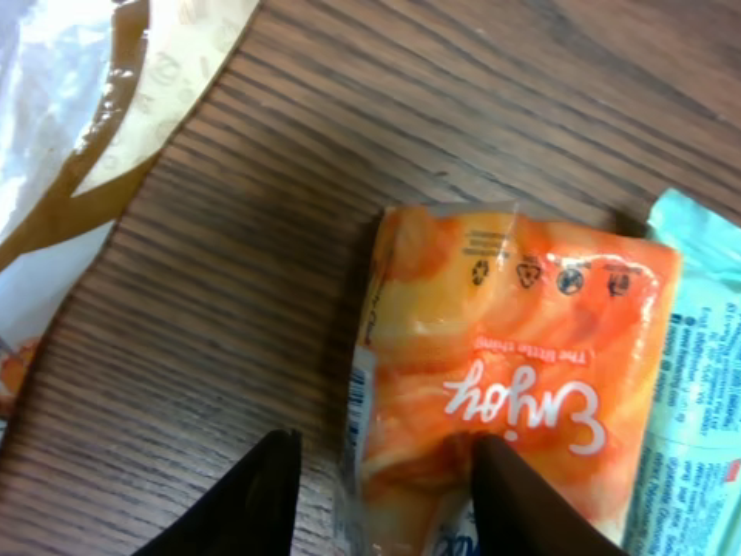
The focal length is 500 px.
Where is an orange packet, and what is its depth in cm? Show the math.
Position in the image: (519, 308)
Edges: (353, 369), (645, 420)
Apparent span = √((645 - 353)² + (420 - 369)²) = 296 px
Physical span ≈ 5.2 cm
Depth = focal length × physical span / apparent span = 500 × 5.2 / 296 = 8.8 cm
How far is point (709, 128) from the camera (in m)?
0.112
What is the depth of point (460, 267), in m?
0.082
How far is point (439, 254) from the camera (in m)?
0.083
